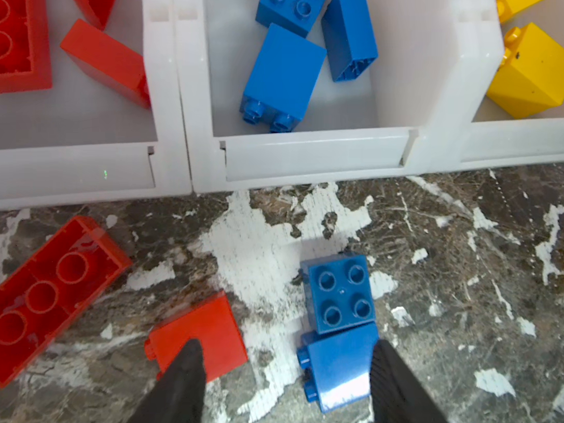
Along the camera's left-right direction, which way would the long red brick @ (40,300) have to move to get closer to the square blue brick @ (339,292): right or left?
right
If the long red brick @ (40,300) were knocked straight sideways toward the closer of the photo's left and right edges, which edge would it head for, right or left?
left
